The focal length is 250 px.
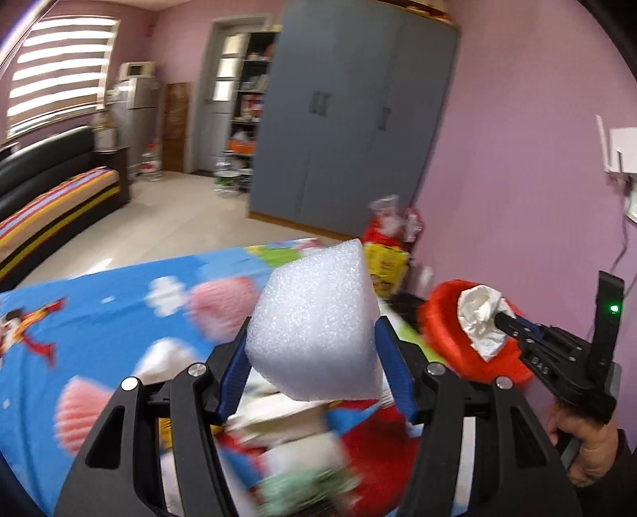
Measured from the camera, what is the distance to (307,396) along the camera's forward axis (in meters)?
0.105

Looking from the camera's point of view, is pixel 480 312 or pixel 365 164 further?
pixel 365 164

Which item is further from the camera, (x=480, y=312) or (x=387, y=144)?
(x=387, y=144)

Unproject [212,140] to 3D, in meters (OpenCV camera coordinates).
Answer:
(-1.349, -1.560, 2.666)

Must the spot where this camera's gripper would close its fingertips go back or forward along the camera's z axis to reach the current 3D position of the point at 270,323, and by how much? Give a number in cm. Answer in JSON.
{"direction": "back", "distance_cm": 3.3}

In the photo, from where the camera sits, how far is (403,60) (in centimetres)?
111.2

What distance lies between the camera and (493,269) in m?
0.623

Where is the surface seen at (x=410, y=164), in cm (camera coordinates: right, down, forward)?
(63.7, -66.1, 149.9)

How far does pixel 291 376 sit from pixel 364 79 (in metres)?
1.703

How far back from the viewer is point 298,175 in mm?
1659

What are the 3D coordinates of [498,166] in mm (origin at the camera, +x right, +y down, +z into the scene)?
(654, -346, 658)

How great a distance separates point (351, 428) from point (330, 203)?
1636 mm

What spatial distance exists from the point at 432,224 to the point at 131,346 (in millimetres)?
1365

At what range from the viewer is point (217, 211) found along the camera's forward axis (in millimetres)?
1928

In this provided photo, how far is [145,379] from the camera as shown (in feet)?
0.531

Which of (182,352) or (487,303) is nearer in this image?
(182,352)

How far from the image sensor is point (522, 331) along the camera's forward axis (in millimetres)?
170

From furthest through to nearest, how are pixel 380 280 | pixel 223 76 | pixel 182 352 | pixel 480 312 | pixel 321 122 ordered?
pixel 223 76
pixel 321 122
pixel 380 280
pixel 480 312
pixel 182 352

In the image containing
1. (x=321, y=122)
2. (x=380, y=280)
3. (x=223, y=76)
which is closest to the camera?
(x=380, y=280)

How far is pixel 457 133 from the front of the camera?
3.391 feet

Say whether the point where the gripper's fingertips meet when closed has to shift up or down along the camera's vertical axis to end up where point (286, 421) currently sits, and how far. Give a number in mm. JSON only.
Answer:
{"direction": "down", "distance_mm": 116}

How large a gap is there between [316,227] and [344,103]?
940 mm

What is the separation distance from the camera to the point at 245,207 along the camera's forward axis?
206.7 cm

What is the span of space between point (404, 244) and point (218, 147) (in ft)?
8.412

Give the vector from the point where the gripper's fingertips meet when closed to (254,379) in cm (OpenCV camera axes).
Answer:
(-6.5, 8.8, 9.8)

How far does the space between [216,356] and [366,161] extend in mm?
1661

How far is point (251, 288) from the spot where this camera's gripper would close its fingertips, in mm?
196
